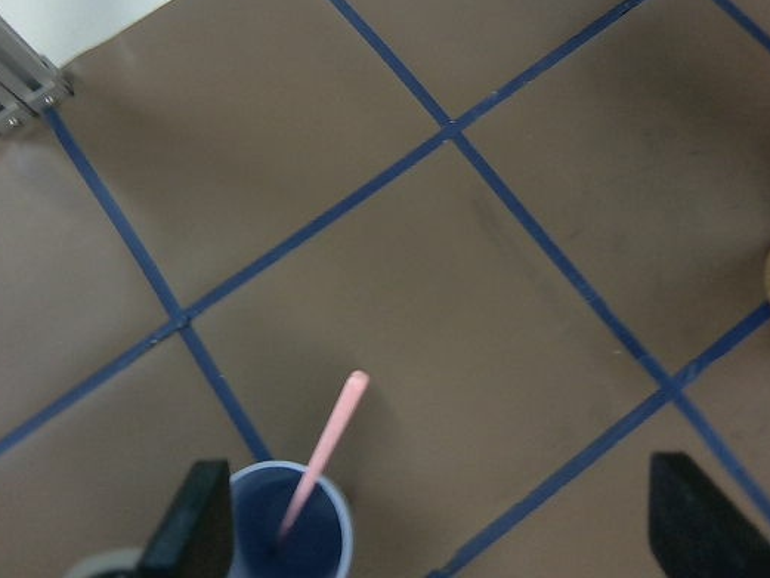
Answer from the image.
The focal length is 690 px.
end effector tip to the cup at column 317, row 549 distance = 31.3 centimeters
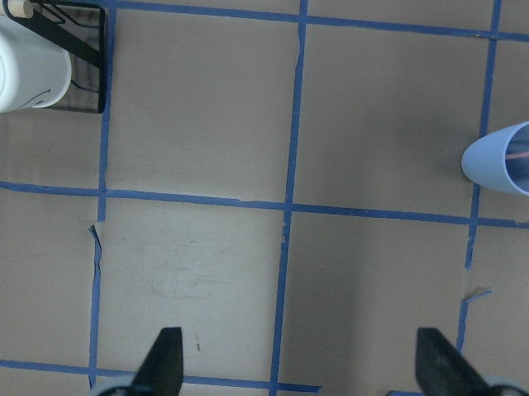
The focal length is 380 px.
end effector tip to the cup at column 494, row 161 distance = 34.7 centimeters
